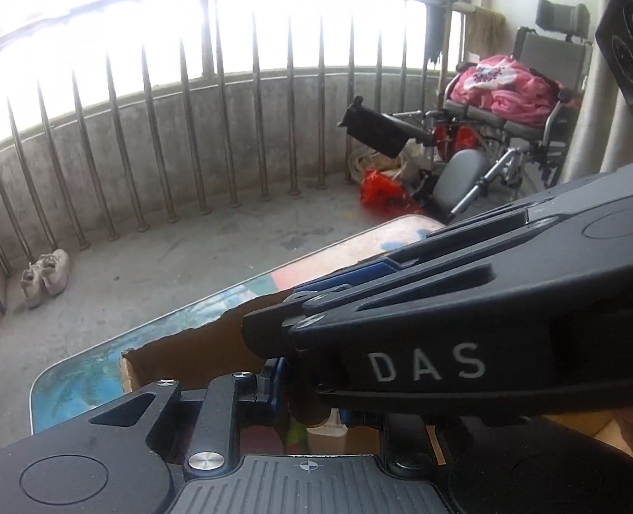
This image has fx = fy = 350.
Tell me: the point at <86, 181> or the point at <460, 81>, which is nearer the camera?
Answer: point at <460, 81>
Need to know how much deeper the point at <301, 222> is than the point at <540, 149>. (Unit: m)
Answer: 0.67
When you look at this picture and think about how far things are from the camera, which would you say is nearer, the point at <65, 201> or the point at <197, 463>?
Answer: point at <197, 463>
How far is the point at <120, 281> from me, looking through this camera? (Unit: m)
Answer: 1.22
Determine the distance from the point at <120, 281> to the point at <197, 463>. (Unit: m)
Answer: 1.39
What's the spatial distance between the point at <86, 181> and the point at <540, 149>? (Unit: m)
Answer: 1.78
